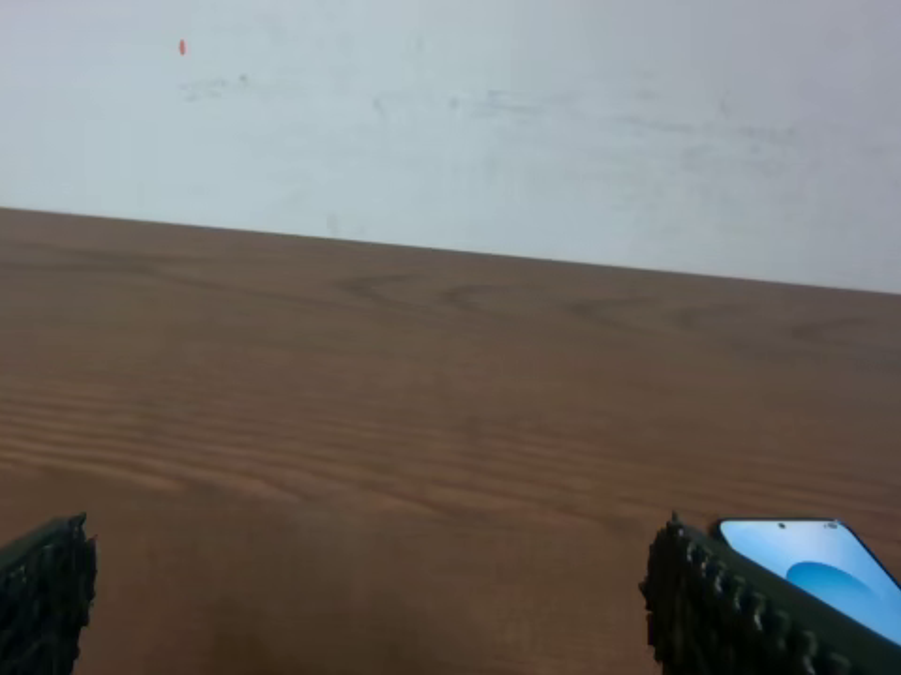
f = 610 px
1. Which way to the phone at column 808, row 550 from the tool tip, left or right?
That's right.
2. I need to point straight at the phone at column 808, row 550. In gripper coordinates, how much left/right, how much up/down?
You'd move 0.218 m to the right and 0.158 m down.
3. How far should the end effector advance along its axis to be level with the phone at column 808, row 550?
That'd be 0.157 m.
